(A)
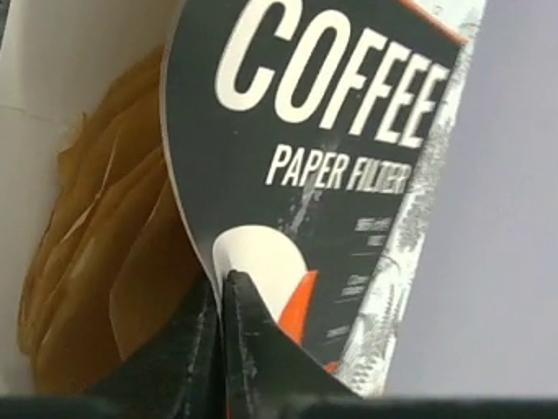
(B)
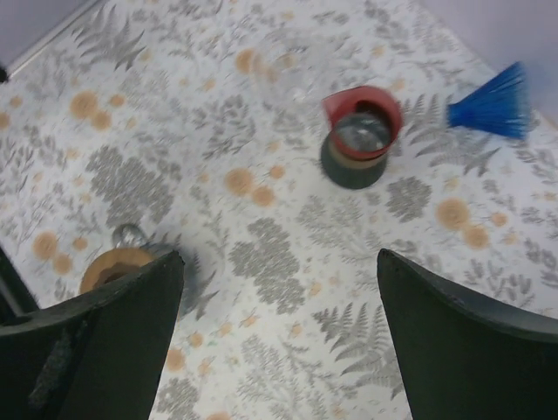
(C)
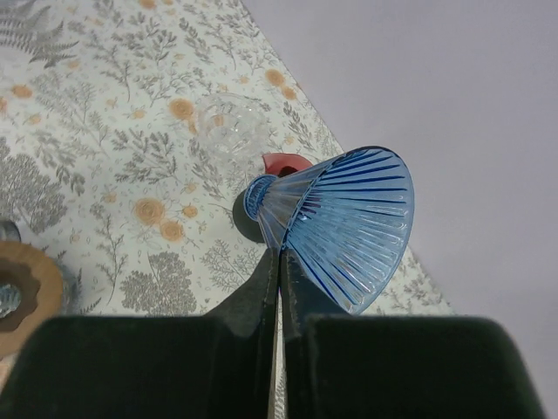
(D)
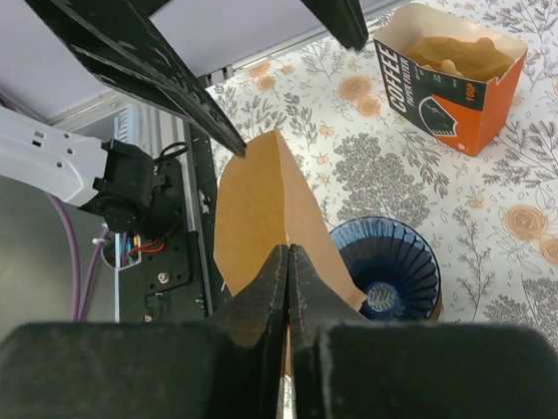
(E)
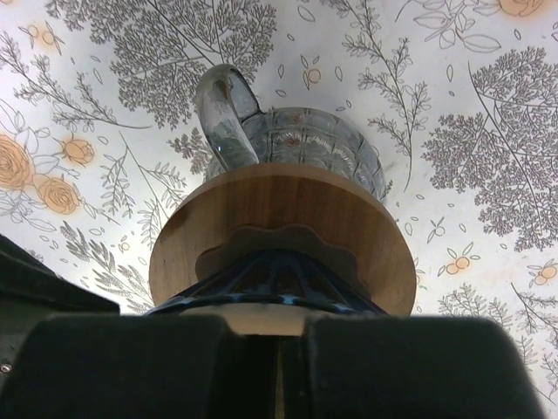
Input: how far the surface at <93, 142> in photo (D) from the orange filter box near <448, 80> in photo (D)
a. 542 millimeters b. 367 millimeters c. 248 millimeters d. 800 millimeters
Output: b. 367 millimeters
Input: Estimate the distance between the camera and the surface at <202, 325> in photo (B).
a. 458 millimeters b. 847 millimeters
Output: a. 458 millimeters
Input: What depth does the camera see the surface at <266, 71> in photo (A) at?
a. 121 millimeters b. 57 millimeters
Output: a. 121 millimeters
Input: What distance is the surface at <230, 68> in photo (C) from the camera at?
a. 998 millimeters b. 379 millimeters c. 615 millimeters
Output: c. 615 millimeters
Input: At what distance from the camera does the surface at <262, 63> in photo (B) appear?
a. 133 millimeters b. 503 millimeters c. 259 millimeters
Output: b. 503 millimeters
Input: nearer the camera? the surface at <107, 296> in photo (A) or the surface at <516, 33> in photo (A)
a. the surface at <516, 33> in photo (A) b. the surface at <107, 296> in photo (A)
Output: b. the surface at <107, 296> in photo (A)
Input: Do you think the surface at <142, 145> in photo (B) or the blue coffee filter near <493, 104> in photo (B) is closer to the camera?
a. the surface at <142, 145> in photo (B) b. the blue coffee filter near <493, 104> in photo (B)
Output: b. the blue coffee filter near <493, 104> in photo (B)
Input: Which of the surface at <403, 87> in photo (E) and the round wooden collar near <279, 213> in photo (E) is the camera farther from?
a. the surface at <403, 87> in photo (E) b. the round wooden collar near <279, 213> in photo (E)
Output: a. the surface at <403, 87> in photo (E)
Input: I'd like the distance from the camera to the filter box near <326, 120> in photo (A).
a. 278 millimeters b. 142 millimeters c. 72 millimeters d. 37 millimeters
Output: b. 142 millimeters
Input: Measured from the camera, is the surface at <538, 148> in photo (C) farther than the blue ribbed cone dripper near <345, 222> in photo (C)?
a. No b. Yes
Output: b. Yes
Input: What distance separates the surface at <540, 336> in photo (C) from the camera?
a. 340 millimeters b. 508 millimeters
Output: b. 508 millimeters
